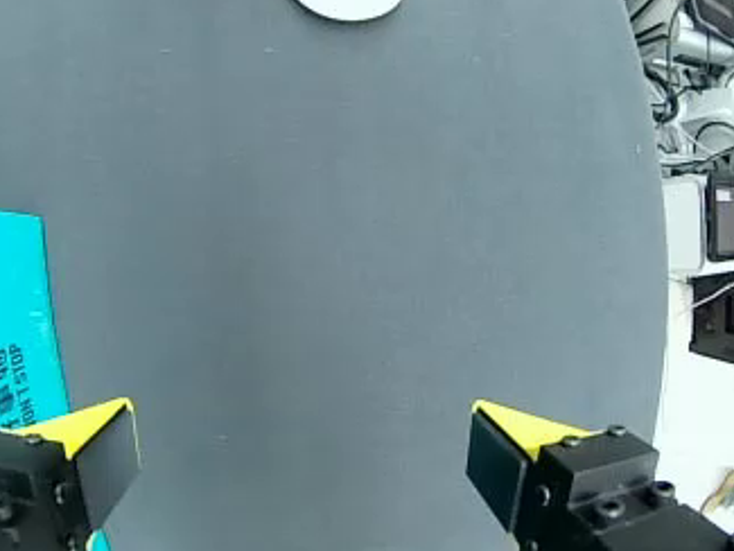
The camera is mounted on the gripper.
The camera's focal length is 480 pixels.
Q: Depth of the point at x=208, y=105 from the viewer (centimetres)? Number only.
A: 29.2
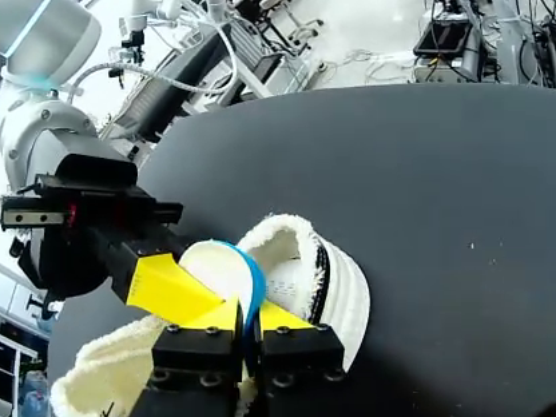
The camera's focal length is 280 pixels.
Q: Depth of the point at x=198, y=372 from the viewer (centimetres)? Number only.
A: 7.0
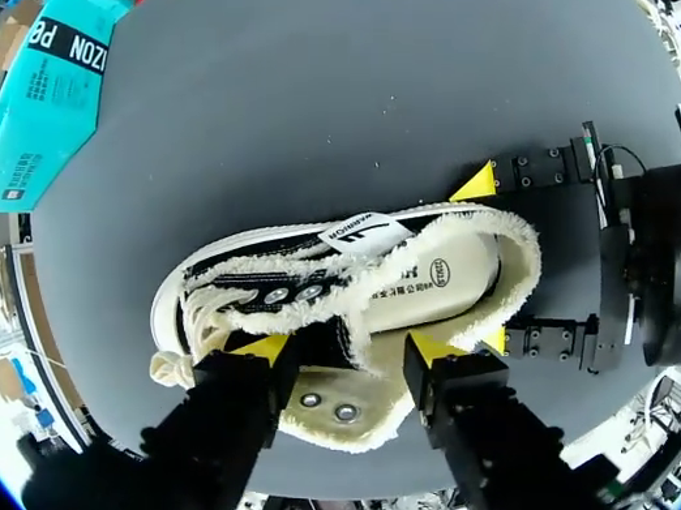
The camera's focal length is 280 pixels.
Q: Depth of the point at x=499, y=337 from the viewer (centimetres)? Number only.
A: 13.9
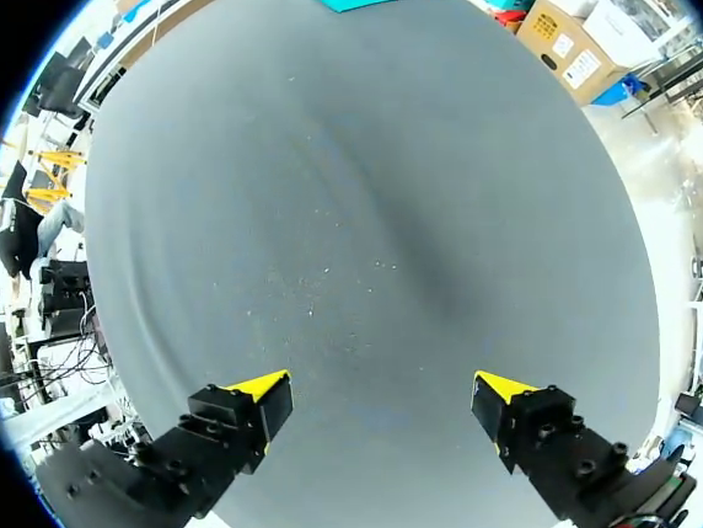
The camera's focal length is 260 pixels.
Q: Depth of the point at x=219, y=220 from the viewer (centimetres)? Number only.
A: 21.0
